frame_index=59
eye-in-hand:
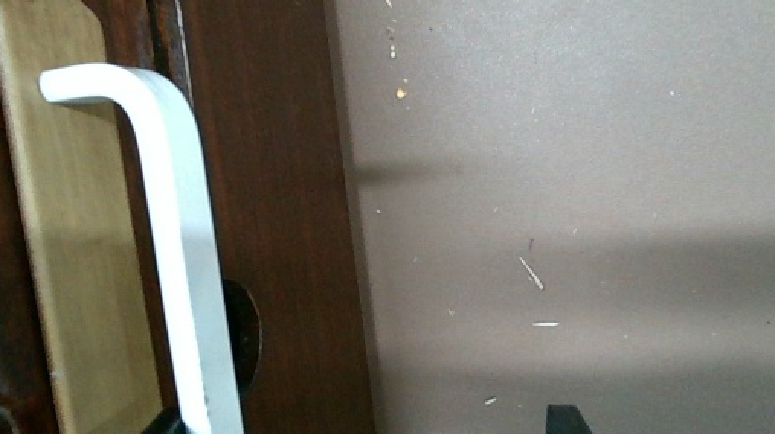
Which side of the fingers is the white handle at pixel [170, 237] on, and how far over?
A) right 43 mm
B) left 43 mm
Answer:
B
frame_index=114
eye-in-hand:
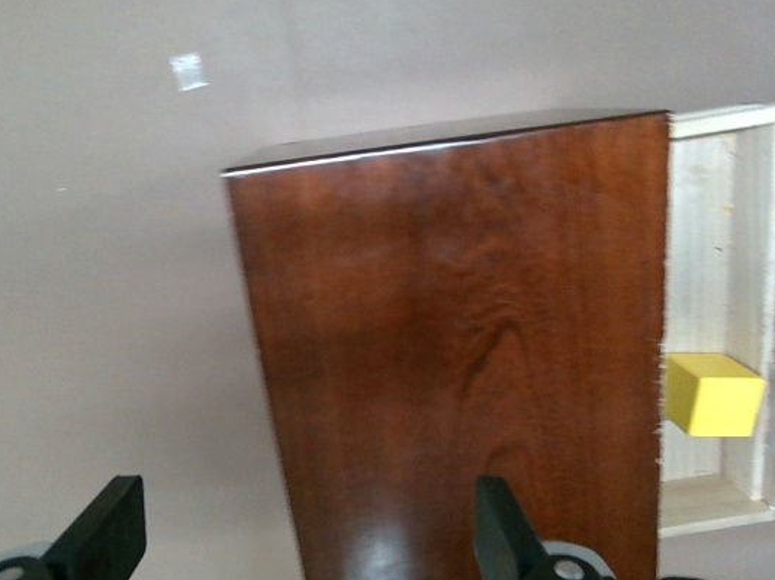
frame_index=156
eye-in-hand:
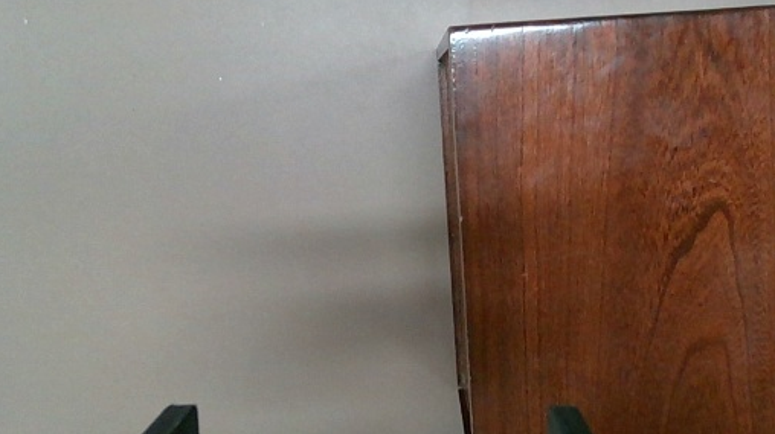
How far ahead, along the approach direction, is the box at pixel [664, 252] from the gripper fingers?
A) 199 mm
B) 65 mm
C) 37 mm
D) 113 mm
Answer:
A
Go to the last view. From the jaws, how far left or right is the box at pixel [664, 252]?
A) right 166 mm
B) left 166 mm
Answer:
A
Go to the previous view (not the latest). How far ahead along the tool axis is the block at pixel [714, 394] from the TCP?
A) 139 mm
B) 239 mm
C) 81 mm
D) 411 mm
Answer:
B
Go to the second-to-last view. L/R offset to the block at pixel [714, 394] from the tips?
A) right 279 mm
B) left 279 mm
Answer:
A
